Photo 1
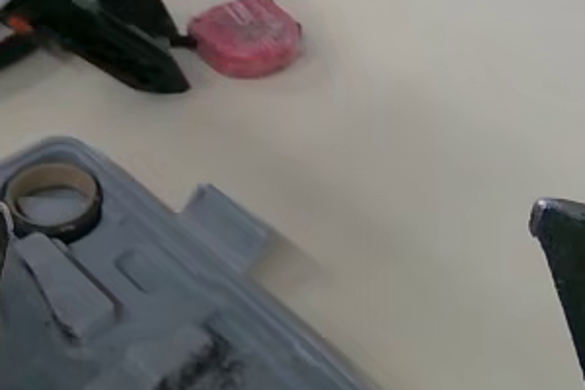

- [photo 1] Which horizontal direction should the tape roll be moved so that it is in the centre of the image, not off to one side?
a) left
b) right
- b)
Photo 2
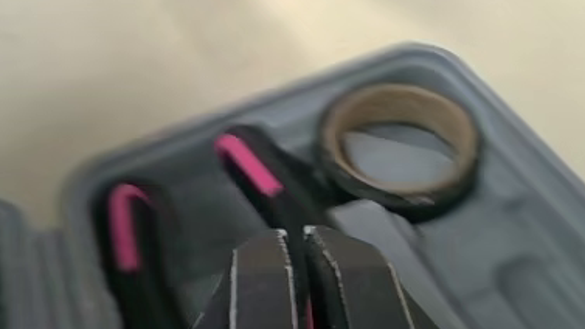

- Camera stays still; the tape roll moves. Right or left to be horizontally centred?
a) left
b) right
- a)
